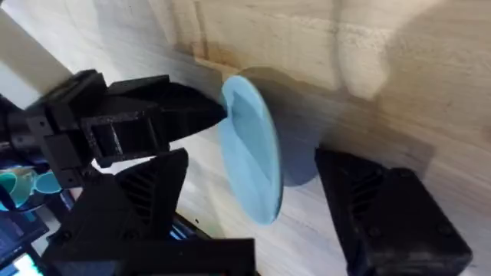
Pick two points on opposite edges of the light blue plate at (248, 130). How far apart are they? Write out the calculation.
True size ≈ 10.8 cm
Edges: (237, 76), (264, 224)
Size in pixels = sqrt((264 - 237)^2 + (224 - 76)^2) = 150 px
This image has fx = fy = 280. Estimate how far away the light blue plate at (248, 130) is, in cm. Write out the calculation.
Distance = focal length * true size / size in pixels = 280 * 10.8 / 150 = 20.2 cm
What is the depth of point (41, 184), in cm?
51.5
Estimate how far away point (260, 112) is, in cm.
17.8
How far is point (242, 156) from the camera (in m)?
0.240
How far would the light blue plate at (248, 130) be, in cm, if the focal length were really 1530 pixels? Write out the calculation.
Distance = focal length * true size / size in pixels = 1530 * 10.8 / 150 = 110.2 cm
